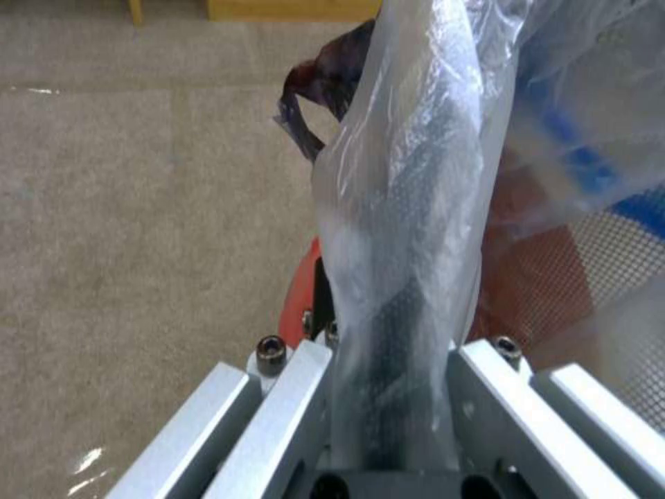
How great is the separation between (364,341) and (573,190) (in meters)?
0.14

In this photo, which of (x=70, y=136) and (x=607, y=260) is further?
(x=70, y=136)

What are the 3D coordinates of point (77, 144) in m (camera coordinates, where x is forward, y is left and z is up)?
(0.609, 0.460, 0.143)

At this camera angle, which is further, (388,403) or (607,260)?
(607,260)

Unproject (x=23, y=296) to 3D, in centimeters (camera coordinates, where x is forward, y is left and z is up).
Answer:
(45.4, 41.6, -4.8)

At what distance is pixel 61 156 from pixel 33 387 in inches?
13.07

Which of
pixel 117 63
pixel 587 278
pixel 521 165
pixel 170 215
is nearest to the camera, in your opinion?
pixel 521 165

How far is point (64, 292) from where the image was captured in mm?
465

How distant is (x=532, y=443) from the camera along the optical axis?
0.07 meters

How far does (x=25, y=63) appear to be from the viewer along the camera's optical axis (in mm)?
699

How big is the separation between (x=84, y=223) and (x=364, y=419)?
0.59 meters

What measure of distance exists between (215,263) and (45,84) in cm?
49.9

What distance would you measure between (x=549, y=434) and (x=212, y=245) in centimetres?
53.6

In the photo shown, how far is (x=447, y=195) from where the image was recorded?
0.299 feet

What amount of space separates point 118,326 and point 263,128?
1.330 feet

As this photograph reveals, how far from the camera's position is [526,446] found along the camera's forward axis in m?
0.07

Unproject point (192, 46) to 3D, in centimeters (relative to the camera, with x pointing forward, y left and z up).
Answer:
(84.0, 34.5, 37.9)

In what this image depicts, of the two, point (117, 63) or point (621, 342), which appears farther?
point (117, 63)

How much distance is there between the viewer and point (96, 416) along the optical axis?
1.299ft

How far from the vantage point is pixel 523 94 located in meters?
0.15

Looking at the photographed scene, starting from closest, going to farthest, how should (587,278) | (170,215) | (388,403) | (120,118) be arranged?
(388,403)
(587,278)
(170,215)
(120,118)

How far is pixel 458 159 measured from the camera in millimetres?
90

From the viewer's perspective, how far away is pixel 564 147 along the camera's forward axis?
16.2 centimetres
